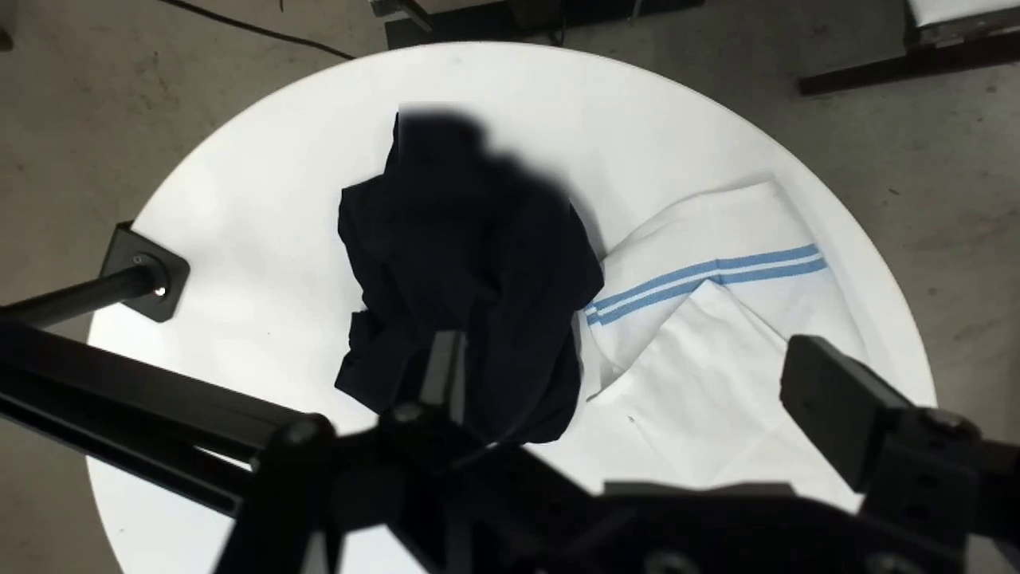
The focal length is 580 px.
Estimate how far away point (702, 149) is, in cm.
53.6
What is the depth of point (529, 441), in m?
0.582
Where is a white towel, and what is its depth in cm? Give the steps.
Pixel: (727, 237)
Opposite edges: (600, 292), (830, 269)
Size in pixels = sqrt((830 - 600)^2 + (292 - 269)^2) = 231 px
Real size ≈ 20.7 cm
Depth = focal length * real size / size in pixels = 580 * 20.7 / 231 = 52.0 cm
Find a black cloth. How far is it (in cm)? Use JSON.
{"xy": [465, 240], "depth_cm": 49.5}
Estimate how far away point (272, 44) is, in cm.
133.0
